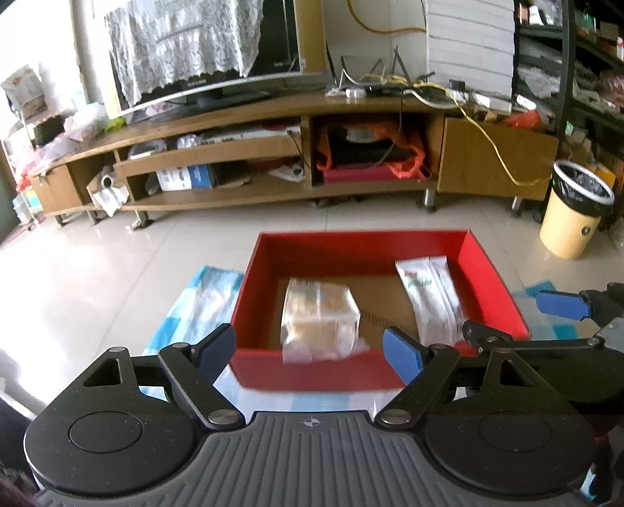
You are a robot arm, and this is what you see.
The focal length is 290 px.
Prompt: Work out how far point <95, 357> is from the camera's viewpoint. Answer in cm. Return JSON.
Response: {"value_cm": 60.5}

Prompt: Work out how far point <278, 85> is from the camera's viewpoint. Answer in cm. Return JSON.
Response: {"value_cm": 100.8}

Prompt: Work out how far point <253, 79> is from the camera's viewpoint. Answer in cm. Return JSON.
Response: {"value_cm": 83.2}

